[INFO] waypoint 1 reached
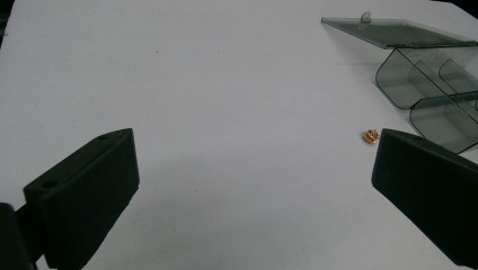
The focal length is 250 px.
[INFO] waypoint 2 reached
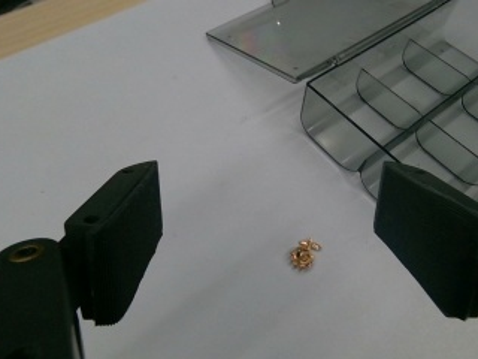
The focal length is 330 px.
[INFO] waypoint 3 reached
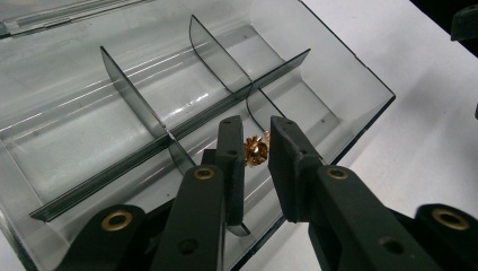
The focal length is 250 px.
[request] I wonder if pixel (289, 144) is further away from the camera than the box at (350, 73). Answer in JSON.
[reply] {"result": false}
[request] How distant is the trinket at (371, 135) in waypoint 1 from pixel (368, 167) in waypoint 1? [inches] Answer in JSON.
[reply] {"result_in": 1.4}
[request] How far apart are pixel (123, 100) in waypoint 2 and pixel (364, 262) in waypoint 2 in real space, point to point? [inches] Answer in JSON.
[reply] {"result_in": 8.6}
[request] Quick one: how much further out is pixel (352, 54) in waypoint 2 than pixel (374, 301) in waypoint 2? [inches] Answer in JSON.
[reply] {"result_in": 1.5}
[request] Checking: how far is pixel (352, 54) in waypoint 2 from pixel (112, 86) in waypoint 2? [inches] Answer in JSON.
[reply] {"result_in": 7.6}
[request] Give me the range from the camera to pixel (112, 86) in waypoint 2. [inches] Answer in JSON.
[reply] {"result_in": 10.8}
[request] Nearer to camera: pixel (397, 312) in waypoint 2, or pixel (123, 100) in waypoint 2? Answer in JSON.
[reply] {"result": "pixel (397, 312) in waypoint 2"}
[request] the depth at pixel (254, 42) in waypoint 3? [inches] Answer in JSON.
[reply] {"result_in": 7.5}
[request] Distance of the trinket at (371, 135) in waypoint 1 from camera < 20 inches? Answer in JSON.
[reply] {"result": true}
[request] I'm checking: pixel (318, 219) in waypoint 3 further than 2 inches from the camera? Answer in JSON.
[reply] {"result": true}
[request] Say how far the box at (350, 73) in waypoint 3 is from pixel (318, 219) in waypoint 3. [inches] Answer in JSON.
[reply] {"result_in": 4.7}
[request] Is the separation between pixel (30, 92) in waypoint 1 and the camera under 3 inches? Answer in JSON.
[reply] {"result": false}
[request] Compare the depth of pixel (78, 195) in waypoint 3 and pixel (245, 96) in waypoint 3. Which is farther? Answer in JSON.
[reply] {"result": "pixel (245, 96) in waypoint 3"}
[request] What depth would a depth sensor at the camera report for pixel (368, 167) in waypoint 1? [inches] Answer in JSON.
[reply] {"result_in": 8.6}
